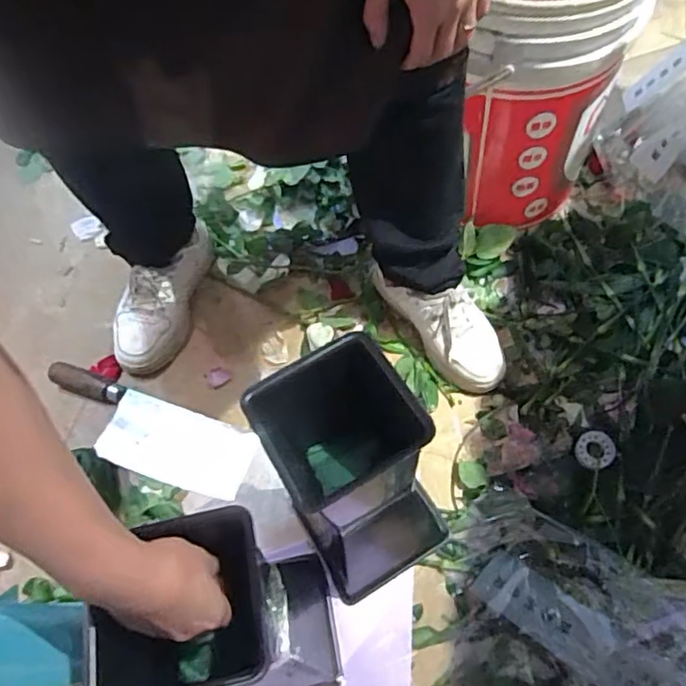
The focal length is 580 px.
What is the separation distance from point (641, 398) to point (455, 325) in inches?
10.08

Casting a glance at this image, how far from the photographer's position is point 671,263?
2.576 feet

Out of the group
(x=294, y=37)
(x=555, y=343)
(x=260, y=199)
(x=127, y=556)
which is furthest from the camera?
(x=260, y=199)

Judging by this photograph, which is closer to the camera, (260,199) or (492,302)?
(492,302)

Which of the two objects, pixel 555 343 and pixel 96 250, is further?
pixel 96 250

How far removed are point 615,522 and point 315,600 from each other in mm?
362

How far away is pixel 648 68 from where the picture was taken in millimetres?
905

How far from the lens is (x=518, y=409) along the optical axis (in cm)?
73.2

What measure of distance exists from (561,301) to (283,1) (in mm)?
516

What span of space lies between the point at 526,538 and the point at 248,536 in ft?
1.213

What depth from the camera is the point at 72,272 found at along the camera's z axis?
37.04 inches

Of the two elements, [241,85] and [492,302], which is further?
[492,302]

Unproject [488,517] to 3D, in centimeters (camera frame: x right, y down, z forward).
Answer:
(17.5, 20.9, 67.3)

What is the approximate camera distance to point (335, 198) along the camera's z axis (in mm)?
952

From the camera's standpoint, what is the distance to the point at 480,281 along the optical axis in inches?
33.25

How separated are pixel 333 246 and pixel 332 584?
1.558 feet

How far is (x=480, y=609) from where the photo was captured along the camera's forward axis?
62.3 cm

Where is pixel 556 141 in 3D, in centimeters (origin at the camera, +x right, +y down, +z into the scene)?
(27.4, -25.5, 74.3)

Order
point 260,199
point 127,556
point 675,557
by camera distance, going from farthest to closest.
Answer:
point 260,199 → point 675,557 → point 127,556

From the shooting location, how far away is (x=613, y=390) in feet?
2.404

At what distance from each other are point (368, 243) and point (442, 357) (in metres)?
0.220

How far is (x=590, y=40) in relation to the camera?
2.083ft

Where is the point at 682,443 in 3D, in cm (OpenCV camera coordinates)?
(40.8, 12.1, 65.8)
